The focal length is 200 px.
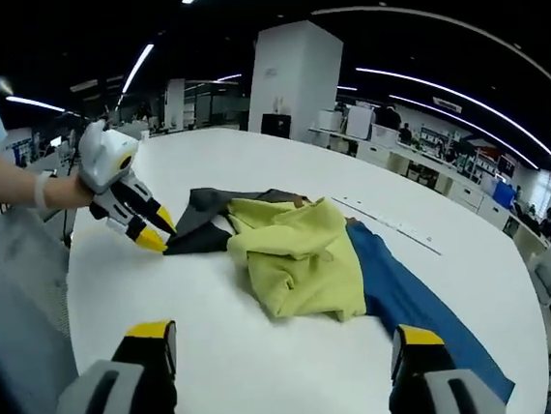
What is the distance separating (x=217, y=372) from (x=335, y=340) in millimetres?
120

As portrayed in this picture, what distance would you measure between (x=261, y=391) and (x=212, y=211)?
0.931 feet

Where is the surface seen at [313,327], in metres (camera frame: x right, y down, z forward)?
(0.039, 0.123, 0.181)

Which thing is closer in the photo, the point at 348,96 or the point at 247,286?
the point at 247,286

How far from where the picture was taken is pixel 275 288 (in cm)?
19.9

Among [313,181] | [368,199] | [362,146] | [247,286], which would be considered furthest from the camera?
[362,146]

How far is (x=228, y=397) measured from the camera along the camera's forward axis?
10.9 centimetres

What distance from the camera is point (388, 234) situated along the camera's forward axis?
0.358 metres

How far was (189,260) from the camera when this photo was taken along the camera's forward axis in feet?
0.836

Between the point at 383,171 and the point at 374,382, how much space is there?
2.841ft

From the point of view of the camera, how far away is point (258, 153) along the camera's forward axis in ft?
2.676

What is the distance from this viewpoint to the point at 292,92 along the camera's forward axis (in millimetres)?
2499

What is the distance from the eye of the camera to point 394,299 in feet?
0.687

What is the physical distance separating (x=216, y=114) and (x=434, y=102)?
6131 millimetres

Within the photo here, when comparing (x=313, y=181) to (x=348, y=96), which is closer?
(x=313, y=181)

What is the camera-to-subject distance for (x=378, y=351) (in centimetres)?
14.8

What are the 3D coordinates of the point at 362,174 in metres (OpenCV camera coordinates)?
(0.317, -0.125, 0.703)

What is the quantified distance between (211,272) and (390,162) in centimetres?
235.6

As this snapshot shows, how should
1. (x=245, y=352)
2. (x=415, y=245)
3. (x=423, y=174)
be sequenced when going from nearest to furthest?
(x=245, y=352)
(x=415, y=245)
(x=423, y=174)

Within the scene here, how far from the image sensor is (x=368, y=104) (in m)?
2.066

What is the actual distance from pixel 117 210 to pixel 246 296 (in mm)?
203

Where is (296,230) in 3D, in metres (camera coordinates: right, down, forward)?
(0.026, 0.029, 0.252)

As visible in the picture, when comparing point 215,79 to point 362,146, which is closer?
point 362,146
